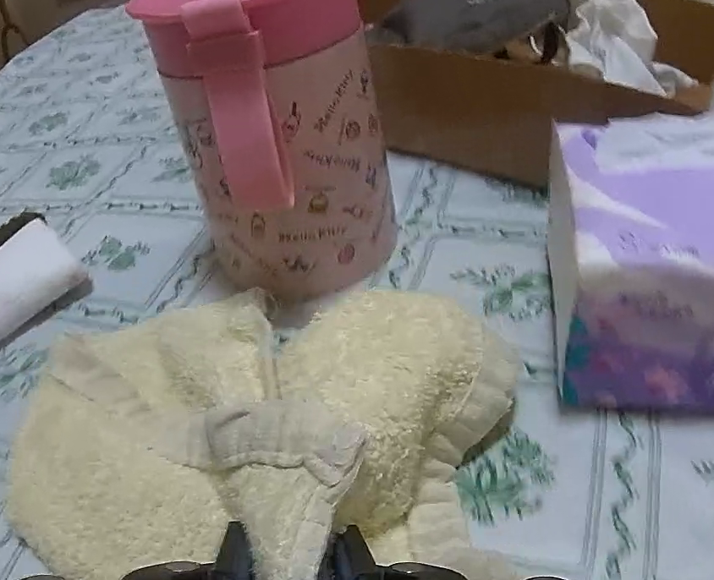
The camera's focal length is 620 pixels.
Operator: What's the camera's distance to the spot at pixel (171, 205)? Give it in millimetres. No need to be exact.
Robot: 349 mm
Operator: Next: depth of the spot at pixel (453, 94) minus depth of the spot at pixel (253, 160). Give it in millimetres. No need to be exact.
Robot: 91 mm
Operator: how far away is the spot at pixel (226, 79) from the camera in this shot
Give it in millimetres. No need to be exact.
Robot: 205 mm
Operator: For the spot at pixel (505, 517) and the spot at pixel (540, 90), which is farther from the camera?
Robot: the spot at pixel (540, 90)
Operator: Distance of the spot at pixel (568, 185) from the lens? Give it in millimetres. No need to be exact.
Robot: 197 mm
Operator: How much distance lies between the spot at pixel (171, 205) and the spot at pixel (226, 79), point to point? Give it in millimetres. No need to be exact.
Robot: 159 mm
